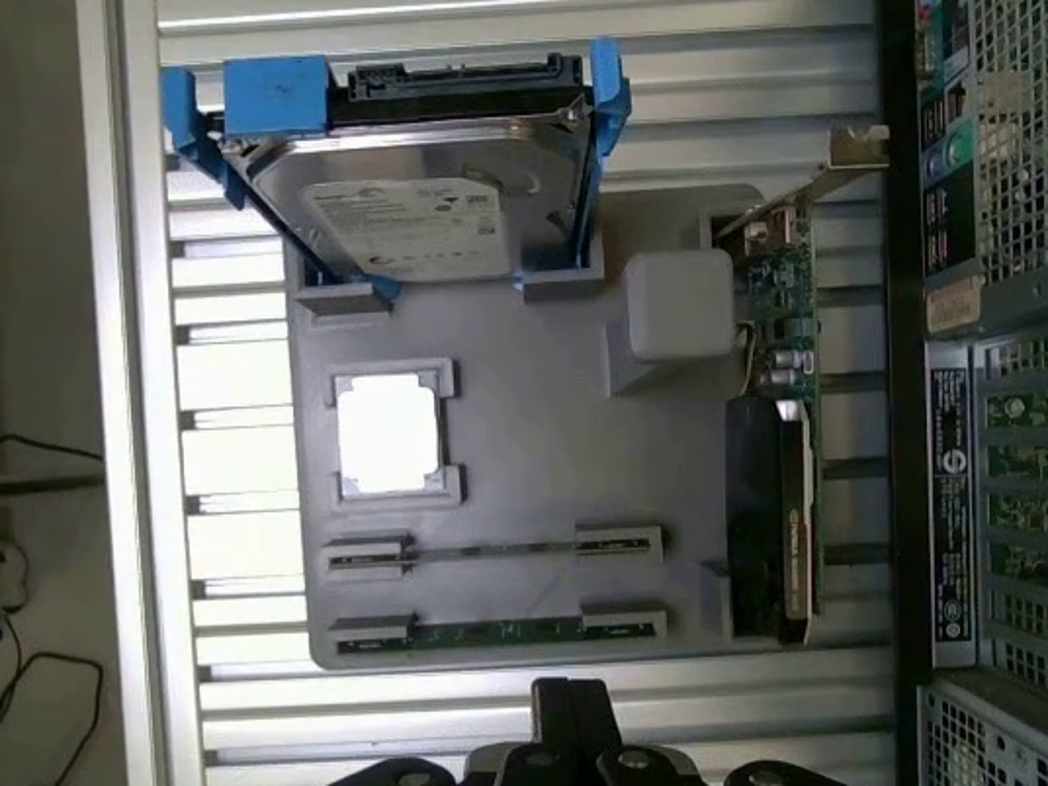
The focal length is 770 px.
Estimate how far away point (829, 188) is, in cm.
24.7
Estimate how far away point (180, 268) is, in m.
0.36
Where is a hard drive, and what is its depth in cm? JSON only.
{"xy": [397, 173], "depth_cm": 22.0}
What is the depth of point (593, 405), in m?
0.34
